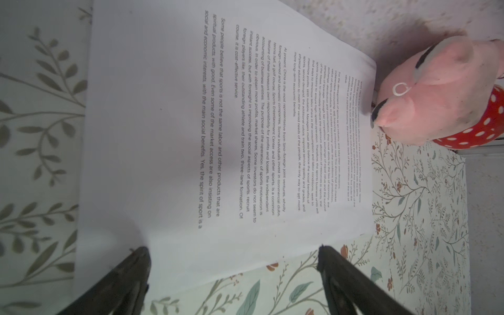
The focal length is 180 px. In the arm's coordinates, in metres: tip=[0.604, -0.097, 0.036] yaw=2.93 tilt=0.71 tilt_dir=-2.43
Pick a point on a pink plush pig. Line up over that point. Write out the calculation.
Pink plush pig: at (434, 92)
Where the gripper would land: (213, 237)
Offset right in the image: about 0.219 m
Offset up in the image: about 0.119 m
Image right, in the arm's axes = (cos(yaw), sin(yaw)) = (cos(2.93), sin(2.93)) = (-0.978, 0.210)
Image up, in the arm's axes = (-sin(yaw), cos(yaw)) = (-0.210, -0.978)
Move = offset right * image right + offset up * image up = 0.219 * (-0.978, 0.210) + 0.119 * (-0.210, -0.978) = (-0.239, -0.070) m
Target = tip + move = (0.604, -0.097) + (-0.239, -0.070) = (0.365, -0.167) m
Distance to move = sqrt((-0.239)^2 + (-0.070)^2) = 0.249 m
Lined up already (within 0.02 m)? 0.249 >= 0.02, so no
